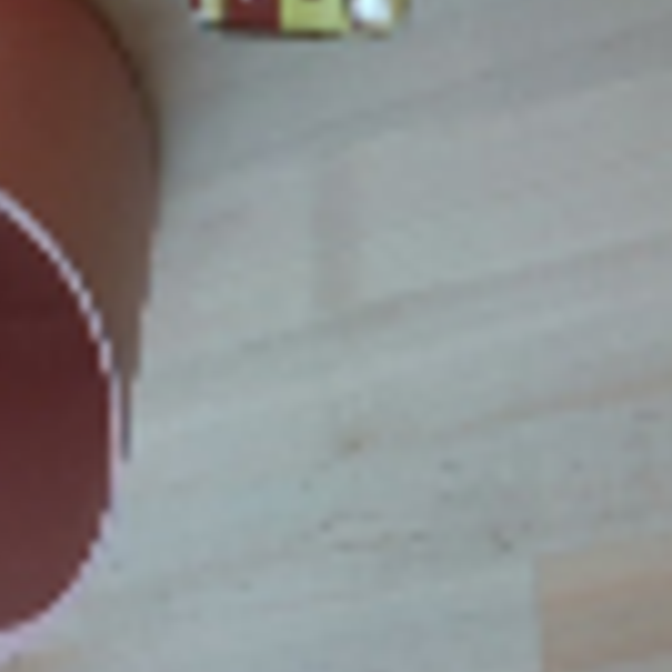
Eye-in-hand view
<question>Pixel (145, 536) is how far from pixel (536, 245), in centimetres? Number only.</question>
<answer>12.6</answer>
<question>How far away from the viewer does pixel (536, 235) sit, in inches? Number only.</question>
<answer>12.9</answer>
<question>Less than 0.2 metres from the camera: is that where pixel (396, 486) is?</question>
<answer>No</answer>
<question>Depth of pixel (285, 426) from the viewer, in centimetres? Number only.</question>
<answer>34.3</answer>
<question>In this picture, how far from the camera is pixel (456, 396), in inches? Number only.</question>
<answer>13.5</answer>
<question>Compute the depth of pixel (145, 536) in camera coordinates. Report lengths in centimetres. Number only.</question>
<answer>35.3</answer>
